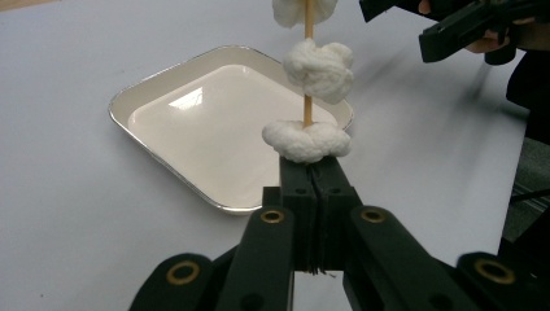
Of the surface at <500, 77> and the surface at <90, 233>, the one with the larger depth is the surface at <500, 77>.
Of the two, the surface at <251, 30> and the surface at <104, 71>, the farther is the surface at <251, 30>.
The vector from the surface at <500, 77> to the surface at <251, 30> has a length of 31.2 cm.
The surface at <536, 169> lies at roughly 105.9 cm from the camera.
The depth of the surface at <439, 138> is 25.3 cm.
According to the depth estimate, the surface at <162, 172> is 19.3 cm from the camera.
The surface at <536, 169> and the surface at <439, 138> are 116.7 cm apart.
